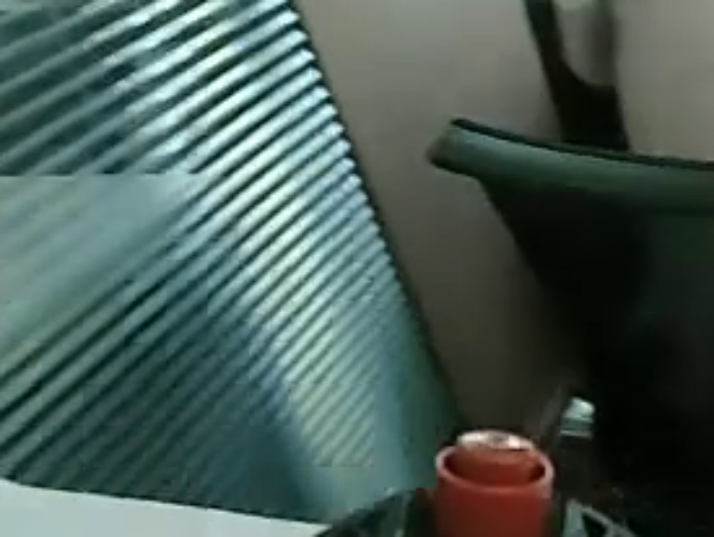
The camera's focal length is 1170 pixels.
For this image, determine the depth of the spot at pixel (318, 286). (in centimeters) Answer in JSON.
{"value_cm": 129.0}
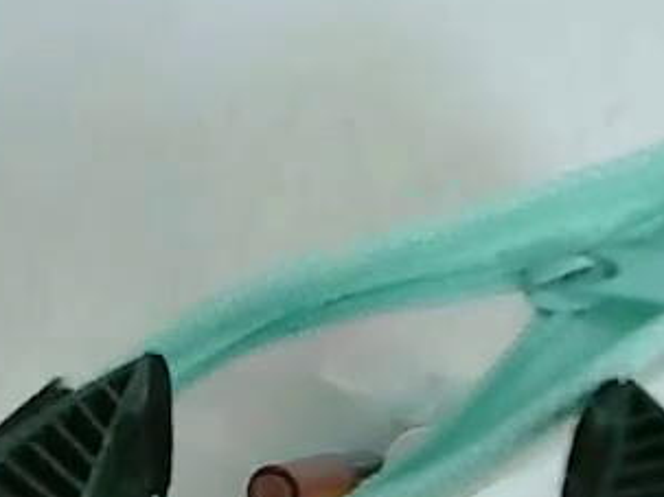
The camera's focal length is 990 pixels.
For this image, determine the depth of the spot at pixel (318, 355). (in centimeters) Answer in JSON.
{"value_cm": 34.3}
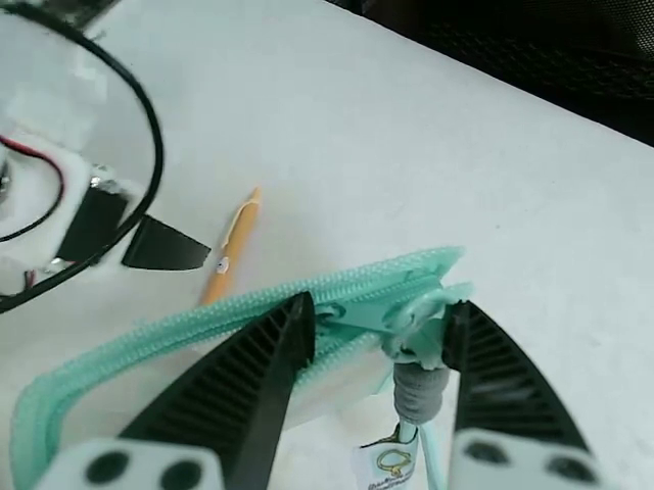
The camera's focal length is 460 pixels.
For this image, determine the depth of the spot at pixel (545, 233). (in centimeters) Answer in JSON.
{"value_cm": 31.8}
